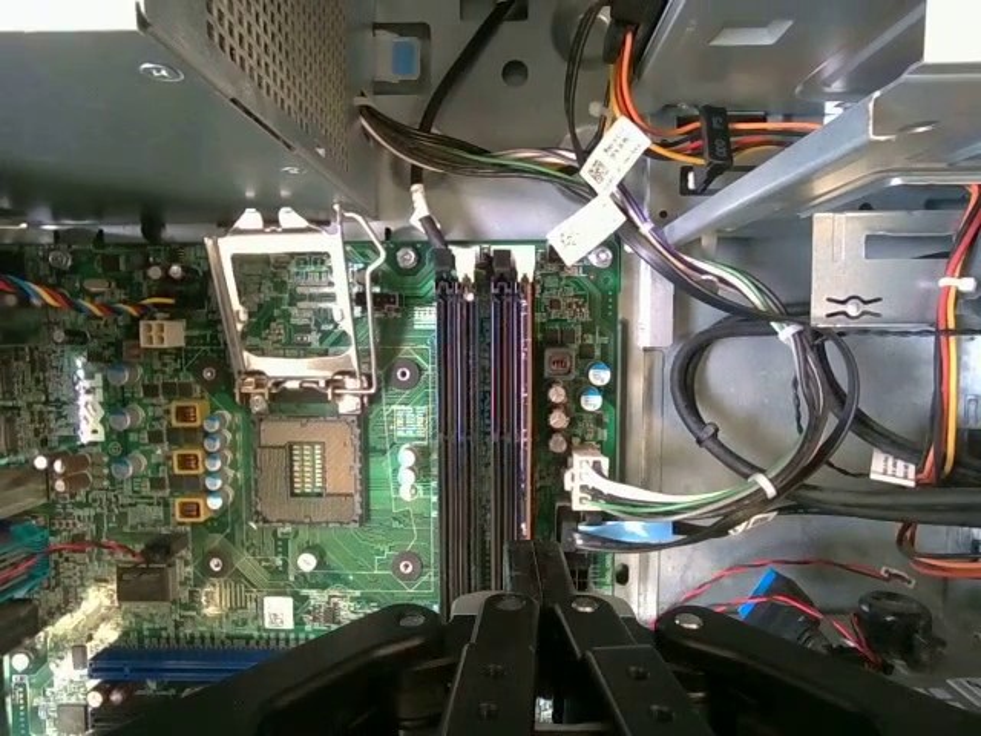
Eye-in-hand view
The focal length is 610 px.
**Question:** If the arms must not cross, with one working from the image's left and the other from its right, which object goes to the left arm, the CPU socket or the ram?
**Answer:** the CPU socket

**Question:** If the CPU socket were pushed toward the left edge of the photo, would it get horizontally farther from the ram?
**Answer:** yes

